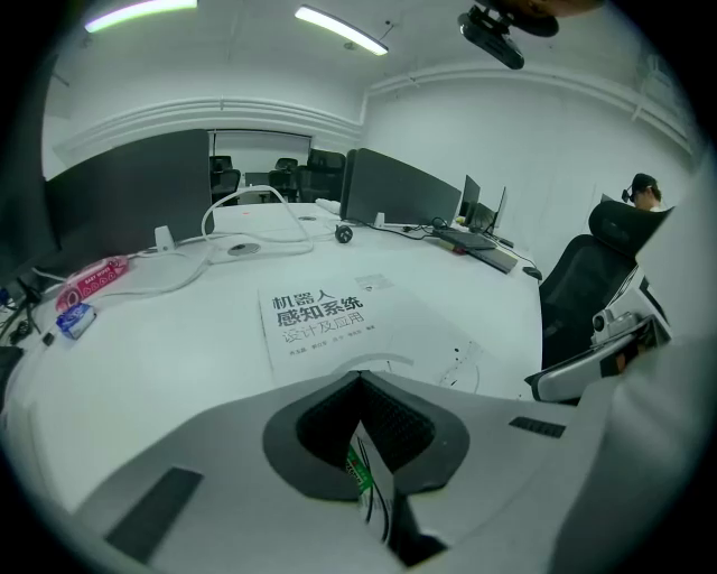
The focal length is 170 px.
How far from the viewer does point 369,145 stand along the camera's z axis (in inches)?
111.51

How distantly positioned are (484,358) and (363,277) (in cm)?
20.1

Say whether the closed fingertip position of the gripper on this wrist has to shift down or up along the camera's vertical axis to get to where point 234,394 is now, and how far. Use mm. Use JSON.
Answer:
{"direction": "down", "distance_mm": 23}

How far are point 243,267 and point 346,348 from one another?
22.2 centimetres

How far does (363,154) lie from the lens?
16.79 inches

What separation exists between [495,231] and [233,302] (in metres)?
2.594

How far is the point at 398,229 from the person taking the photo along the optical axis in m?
0.661

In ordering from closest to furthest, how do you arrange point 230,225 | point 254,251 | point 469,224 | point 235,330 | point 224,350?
point 224,350 → point 235,330 → point 254,251 → point 230,225 → point 469,224

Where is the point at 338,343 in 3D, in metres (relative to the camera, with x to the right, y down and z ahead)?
(-0.018, 0.050, 0.154)

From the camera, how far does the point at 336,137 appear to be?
278.2 cm

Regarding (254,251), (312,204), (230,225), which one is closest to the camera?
(254,251)

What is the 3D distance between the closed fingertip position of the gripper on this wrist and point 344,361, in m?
0.035

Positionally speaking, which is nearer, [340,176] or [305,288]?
[305,288]

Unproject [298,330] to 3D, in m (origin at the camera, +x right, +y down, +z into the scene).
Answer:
(-0.059, 0.039, 0.159)

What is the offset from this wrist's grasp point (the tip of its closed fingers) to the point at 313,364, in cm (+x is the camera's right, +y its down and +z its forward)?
(-4.5, 0.8, 2.1)

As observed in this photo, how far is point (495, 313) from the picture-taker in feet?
0.799

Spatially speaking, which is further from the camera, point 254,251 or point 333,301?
point 254,251

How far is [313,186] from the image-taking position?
115.6 centimetres

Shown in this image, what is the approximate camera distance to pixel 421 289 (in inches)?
10.64

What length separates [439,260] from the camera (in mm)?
422

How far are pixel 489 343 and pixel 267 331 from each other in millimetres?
258

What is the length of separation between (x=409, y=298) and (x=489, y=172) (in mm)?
2586

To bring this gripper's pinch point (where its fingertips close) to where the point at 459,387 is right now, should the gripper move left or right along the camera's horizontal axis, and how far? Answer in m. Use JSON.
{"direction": "right", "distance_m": 0.083}

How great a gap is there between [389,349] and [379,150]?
148.45 inches

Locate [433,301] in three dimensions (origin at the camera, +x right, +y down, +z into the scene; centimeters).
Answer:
(11.4, 1.7, 24.6)

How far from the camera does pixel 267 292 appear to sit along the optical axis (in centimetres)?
20.0
